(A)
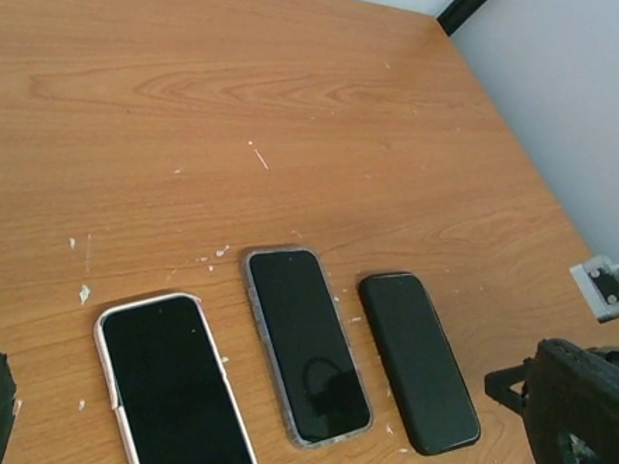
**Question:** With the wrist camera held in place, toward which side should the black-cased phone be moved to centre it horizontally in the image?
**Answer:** left

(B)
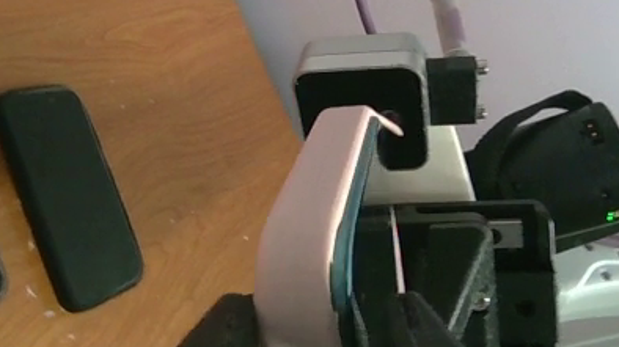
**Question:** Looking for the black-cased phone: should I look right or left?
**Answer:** left

